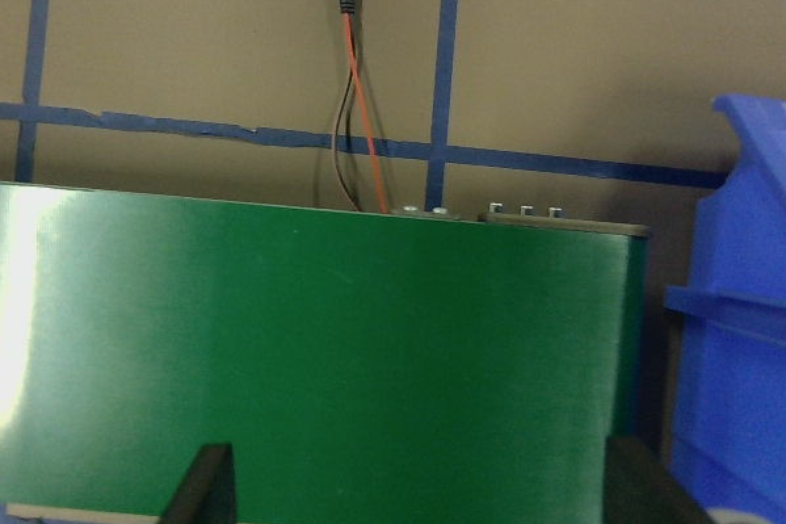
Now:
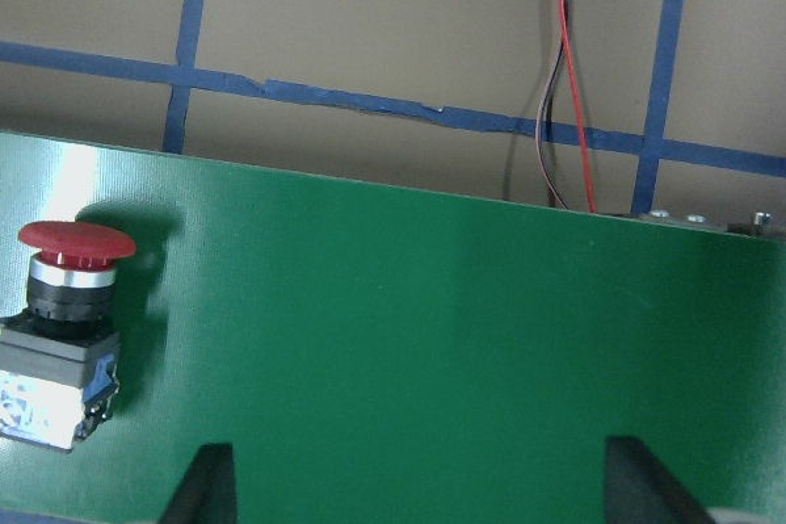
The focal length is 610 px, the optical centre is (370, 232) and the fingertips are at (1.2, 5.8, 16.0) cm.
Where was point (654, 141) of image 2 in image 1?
[439, 147]
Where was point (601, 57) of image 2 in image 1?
[388, 79]
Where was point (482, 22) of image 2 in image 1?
[285, 54]
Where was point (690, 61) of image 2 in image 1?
[466, 78]
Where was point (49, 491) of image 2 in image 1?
out of view
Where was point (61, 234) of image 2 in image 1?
out of view
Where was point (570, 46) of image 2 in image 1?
[359, 71]
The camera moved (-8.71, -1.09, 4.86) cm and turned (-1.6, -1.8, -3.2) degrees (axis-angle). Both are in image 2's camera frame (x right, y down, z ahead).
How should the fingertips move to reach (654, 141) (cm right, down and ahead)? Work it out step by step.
In image 1: (439, 147)
Lens distortion: small
Corrected for the turn = (439, 147) rotated by (1.6, 1.8, 3.2) degrees = (464, 134)
Shift in x = 464 − 654 = -190 px
Pixels from centre = 464 − 370 = 94 px
Depth = (focal length × move right − pixels from centre × move ahead) / shift = (610 × (-8.71) − 94 × 4.86) / (-190) = (-5313.1 − 456.84) / (-190) = -5769.94 / (-190) = 30.4 cm
Right of the camera = (x − centre x) × depth / focal length = (654 − 370) × 30.4 / 610 = 14.2 cm
Down from the camera = (y − centre y) × depth / focal length = (141 − 232) × 30.4 / 610 = -4.5 cm
Offset = (right, down, depth) − fingertips = (14.2, -4.5, 30.4) − (1.2, 5.8, 16.0) = (13.0, -10.3, 14.4) cm
Between the fingers? no
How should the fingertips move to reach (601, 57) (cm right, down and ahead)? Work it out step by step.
In image 1: (388, 79)
Lens distortion: small
Corrected for the turn = (388, 79) rotated by (1.6, 1.8, 3.2) degrees = (416, 62)
Shift in x = 416 − 601 = -185 px
Pixels from centre = 416 − 370 = 46 px
Depth = (focal length × move right − pixels from centre × move ahead) / shift = (610 × (-8.71) − 46 × 4.86) / (-185) = (-5313.1 − 223.56) / (-185) = -5536.66 / (-185) = 29.9 cm
Right of the camera = (x − centre x) × depth / focal length = (601 − 370) × 29.9 / 610 = 11.3 cm
Down from the camera = (y − centre y) × depth / focal length = (57 − 232) × 29.9 / 610 = -8.6 cm
Offset = (right, down, depth) − fingertips = (11.3, -8.6, 29.9) − (1.2, 5.8, 16.0) = (10.1, -14.4, 13.9) cm
Between the fingers? no
